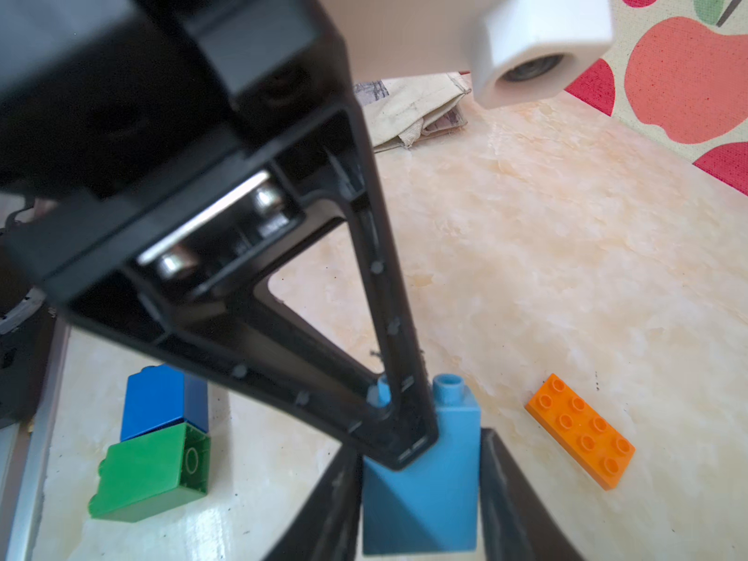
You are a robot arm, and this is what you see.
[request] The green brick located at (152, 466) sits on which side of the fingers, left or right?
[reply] left
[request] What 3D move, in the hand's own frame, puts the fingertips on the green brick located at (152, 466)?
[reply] left: 14.3 cm, then down: 7.5 cm, then forward: 4.3 cm
